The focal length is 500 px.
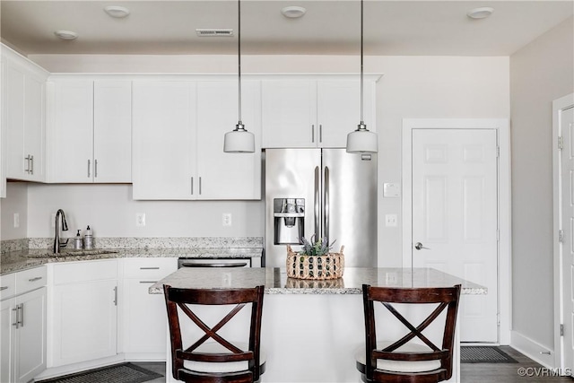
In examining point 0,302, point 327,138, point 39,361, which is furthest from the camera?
point 327,138

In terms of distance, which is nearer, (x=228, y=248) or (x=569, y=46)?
(x=569, y=46)

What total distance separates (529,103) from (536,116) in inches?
6.9

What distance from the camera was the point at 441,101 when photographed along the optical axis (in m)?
4.60

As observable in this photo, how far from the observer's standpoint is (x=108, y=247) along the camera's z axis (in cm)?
450

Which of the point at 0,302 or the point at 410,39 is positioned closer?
the point at 0,302

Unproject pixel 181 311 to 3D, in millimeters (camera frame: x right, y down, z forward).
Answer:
(-552, 630, 2598)

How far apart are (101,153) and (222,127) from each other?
1.05 m

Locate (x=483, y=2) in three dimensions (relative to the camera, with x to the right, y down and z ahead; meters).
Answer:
(1.33, -1.27, 3.34)

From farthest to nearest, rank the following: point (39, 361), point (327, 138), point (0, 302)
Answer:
1. point (327, 138)
2. point (39, 361)
3. point (0, 302)

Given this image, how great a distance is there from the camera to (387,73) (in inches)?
181

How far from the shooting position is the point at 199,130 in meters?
4.25

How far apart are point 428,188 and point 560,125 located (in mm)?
1227

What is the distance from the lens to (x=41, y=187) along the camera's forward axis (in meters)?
4.49

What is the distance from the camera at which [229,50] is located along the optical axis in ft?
14.6

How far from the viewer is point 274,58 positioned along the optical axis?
4602 millimetres

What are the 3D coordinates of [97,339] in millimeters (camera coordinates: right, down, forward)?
(-1458, 1137, 3811)

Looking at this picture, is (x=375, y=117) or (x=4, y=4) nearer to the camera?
(x=4, y=4)

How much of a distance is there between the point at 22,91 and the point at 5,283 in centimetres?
152

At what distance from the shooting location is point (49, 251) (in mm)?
4309

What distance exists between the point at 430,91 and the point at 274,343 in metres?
2.99

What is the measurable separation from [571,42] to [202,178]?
302 cm

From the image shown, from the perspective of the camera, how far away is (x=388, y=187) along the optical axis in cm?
456
